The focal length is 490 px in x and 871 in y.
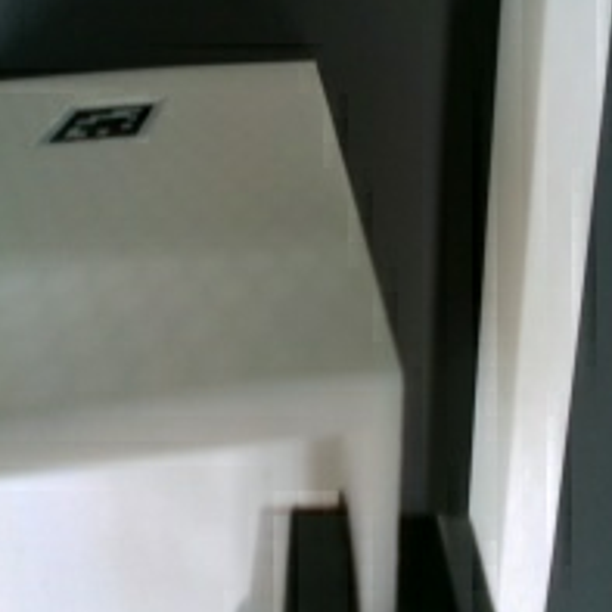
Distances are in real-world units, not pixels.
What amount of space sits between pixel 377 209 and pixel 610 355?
0.351 ft

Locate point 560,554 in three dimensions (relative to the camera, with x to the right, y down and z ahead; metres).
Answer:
(0.117, 0.064, 0.222)

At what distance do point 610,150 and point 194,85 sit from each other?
151 millimetres

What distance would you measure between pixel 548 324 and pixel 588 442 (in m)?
0.07

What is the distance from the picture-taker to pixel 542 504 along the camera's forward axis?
177 millimetres

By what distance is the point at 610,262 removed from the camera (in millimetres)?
190

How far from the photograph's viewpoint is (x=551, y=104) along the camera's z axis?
0.14 m

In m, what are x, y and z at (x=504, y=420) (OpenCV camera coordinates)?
(0.072, 0.023, 0.175)

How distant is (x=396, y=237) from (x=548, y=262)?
52 mm

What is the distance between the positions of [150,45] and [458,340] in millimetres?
129

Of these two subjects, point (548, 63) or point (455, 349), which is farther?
point (455, 349)

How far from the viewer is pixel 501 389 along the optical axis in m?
0.18

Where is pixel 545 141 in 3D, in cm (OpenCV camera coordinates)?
(7.3, -2.8, 14.6)

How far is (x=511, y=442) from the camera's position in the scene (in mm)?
171

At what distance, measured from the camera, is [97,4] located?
0.16 m

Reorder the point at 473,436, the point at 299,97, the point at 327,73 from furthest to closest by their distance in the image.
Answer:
the point at 473,436
the point at 327,73
the point at 299,97

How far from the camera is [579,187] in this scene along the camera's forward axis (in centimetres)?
15.0

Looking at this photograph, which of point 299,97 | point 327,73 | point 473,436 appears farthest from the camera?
point 473,436

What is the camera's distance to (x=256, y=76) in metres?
0.16

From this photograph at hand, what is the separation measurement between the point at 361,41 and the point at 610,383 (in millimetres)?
135

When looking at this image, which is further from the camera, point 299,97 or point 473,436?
point 473,436

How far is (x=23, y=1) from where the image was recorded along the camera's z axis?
157mm

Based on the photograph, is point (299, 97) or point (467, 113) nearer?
point (299, 97)
